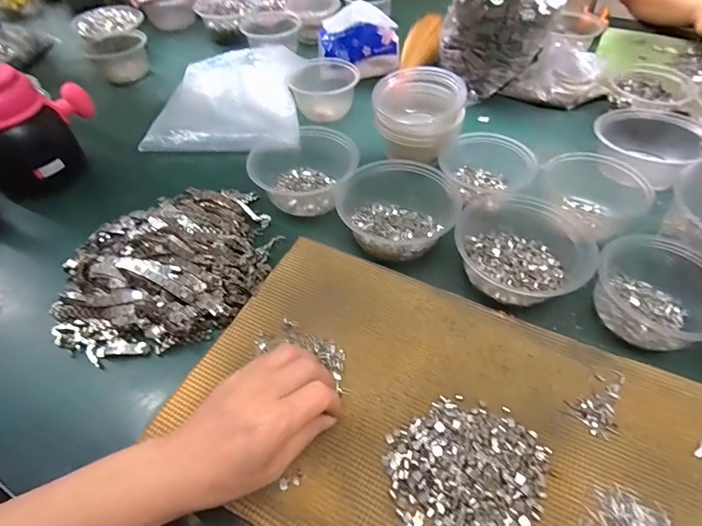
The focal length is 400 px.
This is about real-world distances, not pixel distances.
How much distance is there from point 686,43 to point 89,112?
1020mm

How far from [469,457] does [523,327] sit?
14.8 cm

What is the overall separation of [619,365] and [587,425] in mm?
74

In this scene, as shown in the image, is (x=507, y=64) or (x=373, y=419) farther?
(x=507, y=64)

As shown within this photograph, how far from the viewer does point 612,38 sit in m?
0.759

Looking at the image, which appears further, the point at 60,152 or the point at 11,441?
the point at 60,152

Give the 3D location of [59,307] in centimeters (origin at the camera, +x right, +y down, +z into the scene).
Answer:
(-30.0, 4.6, 40.9)

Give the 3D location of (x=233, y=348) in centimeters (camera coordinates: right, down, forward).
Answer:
(-11.4, 8.3, 38.4)

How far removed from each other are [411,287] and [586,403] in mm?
187

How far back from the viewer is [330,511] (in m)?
0.295

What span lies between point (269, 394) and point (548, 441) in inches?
9.07

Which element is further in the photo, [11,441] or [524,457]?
[11,441]

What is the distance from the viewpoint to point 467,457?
306 millimetres

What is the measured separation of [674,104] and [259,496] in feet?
2.375

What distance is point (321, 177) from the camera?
54.9cm

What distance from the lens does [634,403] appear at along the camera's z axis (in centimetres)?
34.1

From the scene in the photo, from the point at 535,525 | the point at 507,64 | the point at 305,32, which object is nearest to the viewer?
the point at 535,525

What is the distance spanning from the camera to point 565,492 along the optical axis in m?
0.302

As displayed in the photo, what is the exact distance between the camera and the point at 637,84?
61.1cm

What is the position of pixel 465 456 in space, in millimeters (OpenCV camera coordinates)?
(88, 149, 307)

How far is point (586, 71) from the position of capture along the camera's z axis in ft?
2.035

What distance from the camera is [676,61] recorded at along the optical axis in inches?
27.30

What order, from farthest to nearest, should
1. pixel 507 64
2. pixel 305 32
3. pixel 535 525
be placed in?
1. pixel 305 32
2. pixel 507 64
3. pixel 535 525
